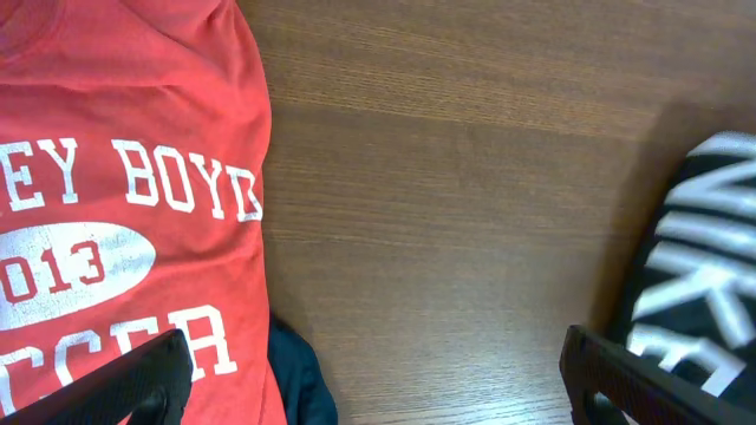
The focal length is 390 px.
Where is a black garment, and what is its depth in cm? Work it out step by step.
Location: (305, 394)
Edges: (275, 378), (318, 365)
Span in pixels = √((318 - 275)² + (378 - 365)²) = 45 px
Real span ≈ 3.2 cm
Distance = focal length × real span / span in pixels = 390 × 3.2 / 45 = 27.7 cm
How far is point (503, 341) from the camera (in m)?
0.33
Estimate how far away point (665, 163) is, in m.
0.36
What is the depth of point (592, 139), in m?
0.34
